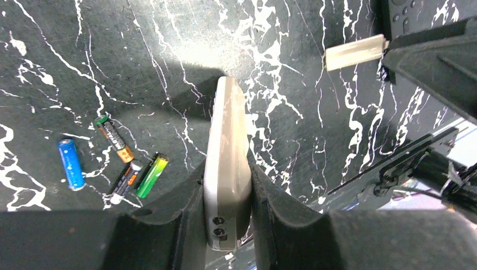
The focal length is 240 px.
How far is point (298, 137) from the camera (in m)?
0.289
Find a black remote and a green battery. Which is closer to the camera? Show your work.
Black remote: pixel (403, 19), depth ~ 25.4 cm
Green battery: pixel (161, 161), depth ~ 21.3 cm
Depths: 21.3 < 25.4
Closer to the camera: green battery
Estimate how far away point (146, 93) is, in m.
0.190
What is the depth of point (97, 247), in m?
0.031
